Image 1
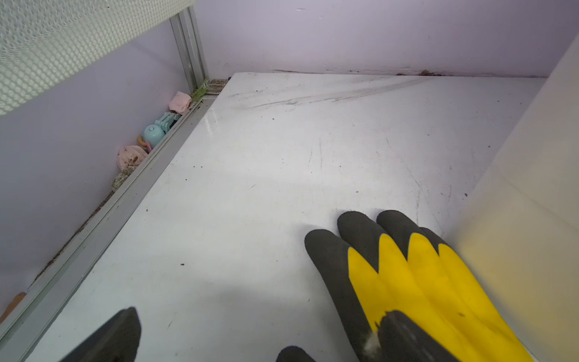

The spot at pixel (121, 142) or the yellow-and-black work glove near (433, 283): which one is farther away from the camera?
the spot at pixel (121, 142)
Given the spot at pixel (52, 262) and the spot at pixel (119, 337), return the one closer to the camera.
the spot at pixel (119, 337)
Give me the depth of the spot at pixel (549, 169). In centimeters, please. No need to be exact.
12 centimetres
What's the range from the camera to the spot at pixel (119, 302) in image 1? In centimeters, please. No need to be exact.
18 centimetres
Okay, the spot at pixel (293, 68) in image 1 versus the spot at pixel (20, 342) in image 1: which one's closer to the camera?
the spot at pixel (20, 342) in image 1
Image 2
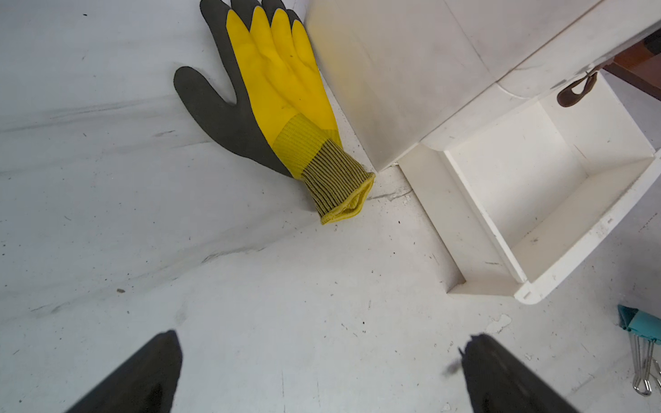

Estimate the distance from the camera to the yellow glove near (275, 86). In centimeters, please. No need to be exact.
27 centimetres
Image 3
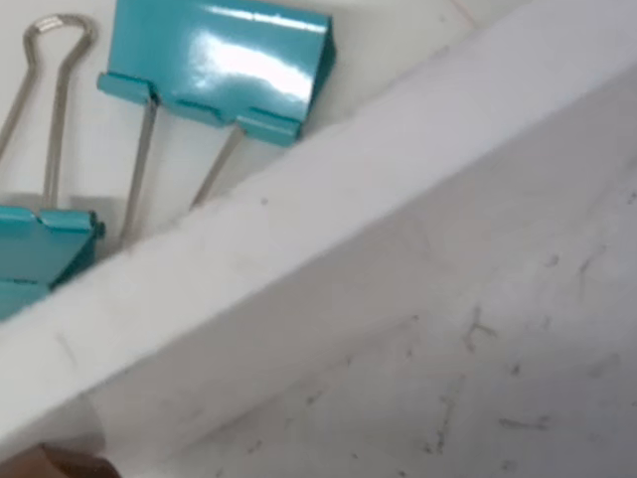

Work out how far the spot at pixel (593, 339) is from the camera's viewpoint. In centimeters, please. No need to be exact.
16 centimetres
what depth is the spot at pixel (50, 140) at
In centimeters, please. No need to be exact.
17 centimetres
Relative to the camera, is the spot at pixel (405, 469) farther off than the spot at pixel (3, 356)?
yep
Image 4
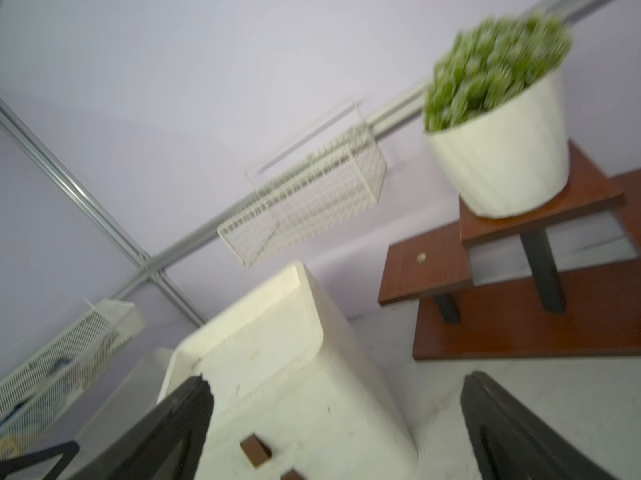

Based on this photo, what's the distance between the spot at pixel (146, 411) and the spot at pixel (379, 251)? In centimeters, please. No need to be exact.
60 centimetres
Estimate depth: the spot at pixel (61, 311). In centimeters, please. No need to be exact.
64 centimetres
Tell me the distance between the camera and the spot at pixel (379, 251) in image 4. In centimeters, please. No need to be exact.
58 centimetres
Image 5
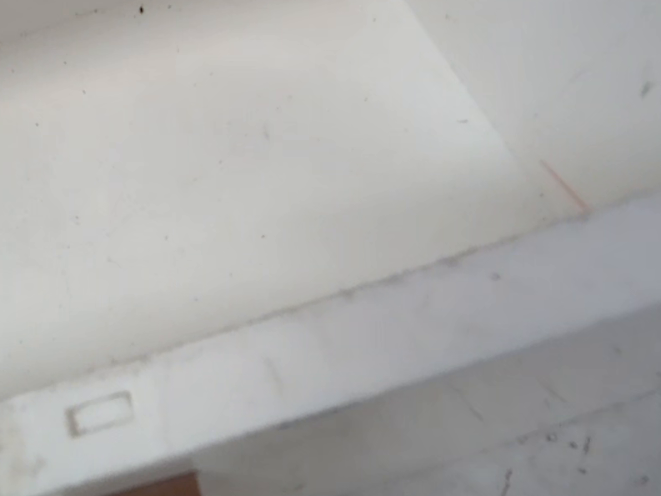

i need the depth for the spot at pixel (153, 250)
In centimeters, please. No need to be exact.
15 centimetres
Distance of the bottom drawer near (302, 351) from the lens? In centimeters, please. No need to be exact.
8 centimetres
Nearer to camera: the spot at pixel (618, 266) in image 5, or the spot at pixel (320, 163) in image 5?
the spot at pixel (618, 266) in image 5
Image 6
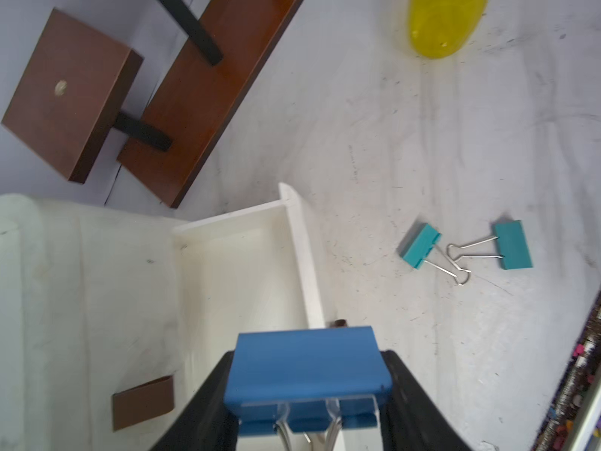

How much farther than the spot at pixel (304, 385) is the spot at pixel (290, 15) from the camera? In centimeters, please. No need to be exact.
33 centimetres
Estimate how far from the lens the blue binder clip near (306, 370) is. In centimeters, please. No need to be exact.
8 centimetres
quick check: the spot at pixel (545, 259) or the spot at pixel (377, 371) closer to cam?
the spot at pixel (377, 371)
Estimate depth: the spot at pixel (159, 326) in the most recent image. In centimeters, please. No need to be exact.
21 centimetres
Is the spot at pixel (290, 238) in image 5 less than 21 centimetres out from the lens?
yep
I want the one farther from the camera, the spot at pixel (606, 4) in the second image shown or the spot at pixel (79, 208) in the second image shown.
the spot at pixel (79, 208) in the second image shown
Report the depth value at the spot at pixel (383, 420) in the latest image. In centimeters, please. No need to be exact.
8 centimetres
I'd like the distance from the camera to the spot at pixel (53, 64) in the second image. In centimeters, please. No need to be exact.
24 centimetres
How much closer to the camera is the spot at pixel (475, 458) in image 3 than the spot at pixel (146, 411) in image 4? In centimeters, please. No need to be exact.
45 centimetres
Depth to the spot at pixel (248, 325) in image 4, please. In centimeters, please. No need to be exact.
46 centimetres
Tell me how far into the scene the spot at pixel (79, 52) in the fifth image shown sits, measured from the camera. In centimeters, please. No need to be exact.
18 centimetres
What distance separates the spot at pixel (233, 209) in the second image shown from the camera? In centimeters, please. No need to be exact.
26 centimetres
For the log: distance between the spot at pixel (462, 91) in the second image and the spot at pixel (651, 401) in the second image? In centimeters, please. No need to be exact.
40 centimetres
